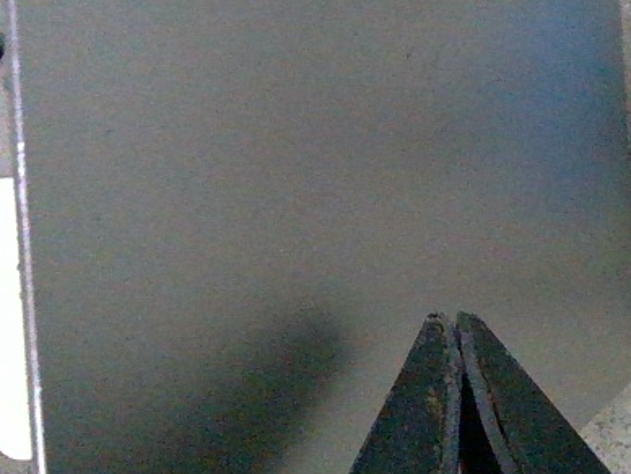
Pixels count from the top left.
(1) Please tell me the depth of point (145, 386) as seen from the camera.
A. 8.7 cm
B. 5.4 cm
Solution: A.
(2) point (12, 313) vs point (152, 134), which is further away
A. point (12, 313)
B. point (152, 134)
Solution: A.
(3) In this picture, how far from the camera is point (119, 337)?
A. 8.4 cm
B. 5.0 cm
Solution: A.
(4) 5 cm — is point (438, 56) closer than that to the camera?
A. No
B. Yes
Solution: A.
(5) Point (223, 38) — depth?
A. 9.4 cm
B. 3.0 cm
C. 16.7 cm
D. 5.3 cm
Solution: A.
